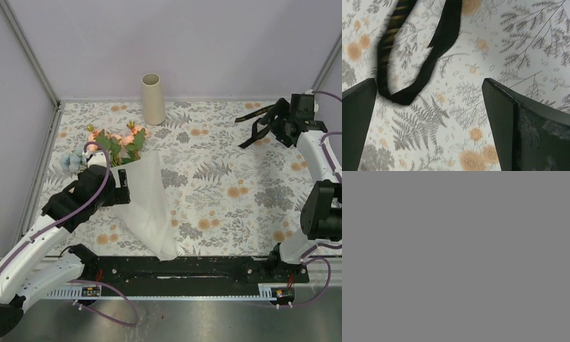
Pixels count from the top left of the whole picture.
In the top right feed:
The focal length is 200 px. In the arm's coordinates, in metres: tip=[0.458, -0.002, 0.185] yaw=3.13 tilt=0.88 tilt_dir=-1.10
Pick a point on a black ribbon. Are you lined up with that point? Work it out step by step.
Black ribbon: pixel (443, 30)
Spot straight below the gripper: (485, 58)
Gap right in the picture ~ -0.065 m
Gap up in the picture ~ 0.041 m
Picture right, in the arm's axes = (cos(yaw), sin(yaw)) = (cos(3.13), sin(3.13)) = (-1.000, 0.012)
Picture up, in the arm's axes = (-sin(yaw), cos(yaw)) = (-0.012, -1.000)
Move = gap right * picture right + gap up * picture up = -0.065 * (-1.000, 0.012) + 0.041 * (-0.012, -1.000) = (0.065, -0.042) m
Target = tip + move = (0.458, -0.002) + (0.065, -0.042) = (0.523, -0.044) m
Distance to move = sqrt(0.065**2 + (-0.042)**2) = 0.077 m
Lined up (within 0.02 m)? 0.077 >= 0.02, so no
